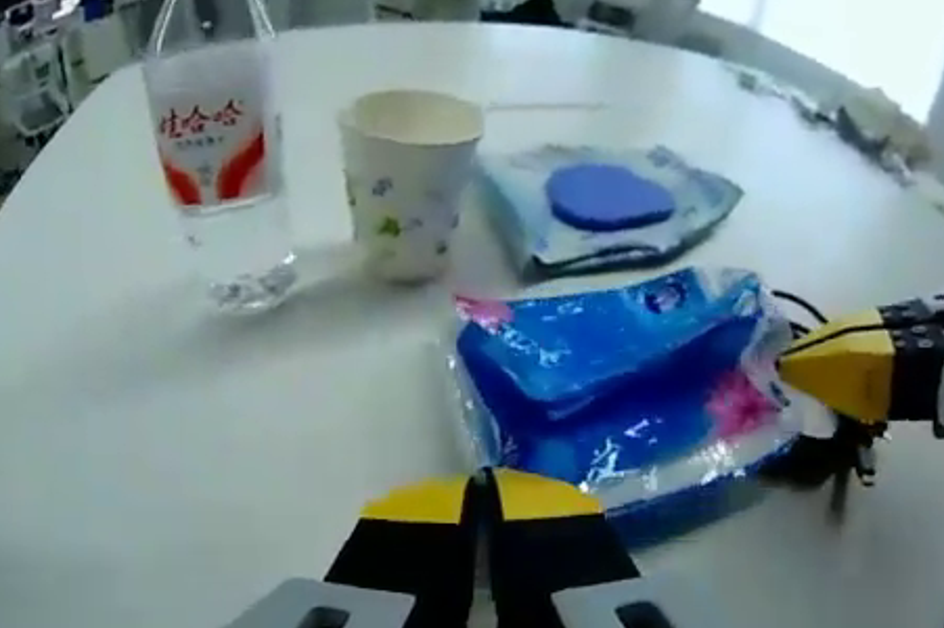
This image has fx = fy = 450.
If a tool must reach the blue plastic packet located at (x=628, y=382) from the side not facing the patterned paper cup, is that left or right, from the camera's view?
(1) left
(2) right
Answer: 2
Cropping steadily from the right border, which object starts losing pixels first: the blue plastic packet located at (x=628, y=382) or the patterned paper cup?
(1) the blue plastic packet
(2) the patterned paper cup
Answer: 1
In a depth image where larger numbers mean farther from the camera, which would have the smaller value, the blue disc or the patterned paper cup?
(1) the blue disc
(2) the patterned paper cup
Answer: 2
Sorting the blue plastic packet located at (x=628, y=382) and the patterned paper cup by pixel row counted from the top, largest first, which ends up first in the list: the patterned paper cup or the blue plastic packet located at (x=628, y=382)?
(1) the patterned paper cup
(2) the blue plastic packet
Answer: 2
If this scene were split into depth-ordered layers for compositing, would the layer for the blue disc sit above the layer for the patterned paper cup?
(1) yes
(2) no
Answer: 2
